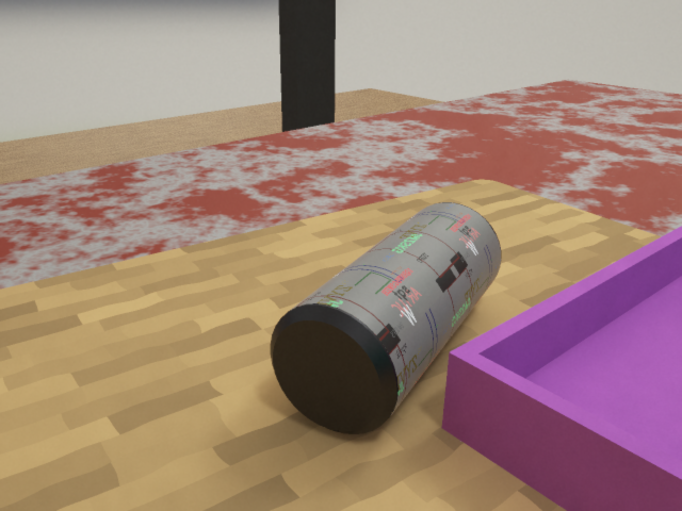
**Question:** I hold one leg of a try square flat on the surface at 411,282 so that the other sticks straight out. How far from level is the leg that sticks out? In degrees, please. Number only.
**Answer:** 59

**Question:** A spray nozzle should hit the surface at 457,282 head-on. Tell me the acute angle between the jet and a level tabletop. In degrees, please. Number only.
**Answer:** 29

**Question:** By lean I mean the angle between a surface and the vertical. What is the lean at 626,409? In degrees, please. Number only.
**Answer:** 90

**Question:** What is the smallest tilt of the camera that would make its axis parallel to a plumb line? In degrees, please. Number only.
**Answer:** 66

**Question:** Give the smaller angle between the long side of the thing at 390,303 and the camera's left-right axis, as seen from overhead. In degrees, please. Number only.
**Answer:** 61

